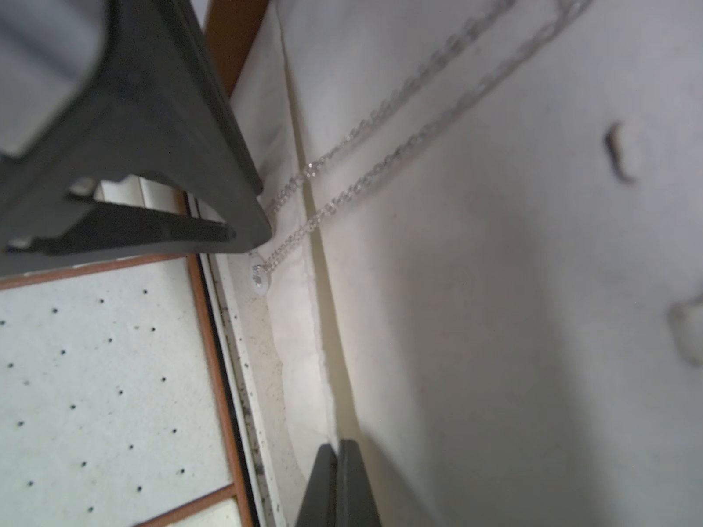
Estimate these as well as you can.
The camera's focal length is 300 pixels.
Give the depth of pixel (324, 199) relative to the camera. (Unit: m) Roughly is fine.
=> 0.10
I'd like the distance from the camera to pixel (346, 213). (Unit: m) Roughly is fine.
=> 0.10
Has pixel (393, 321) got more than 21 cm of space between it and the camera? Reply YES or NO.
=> NO.
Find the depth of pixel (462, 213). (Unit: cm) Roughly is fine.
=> 7
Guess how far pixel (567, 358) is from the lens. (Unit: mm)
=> 55
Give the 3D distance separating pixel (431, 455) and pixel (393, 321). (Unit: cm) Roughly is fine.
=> 4
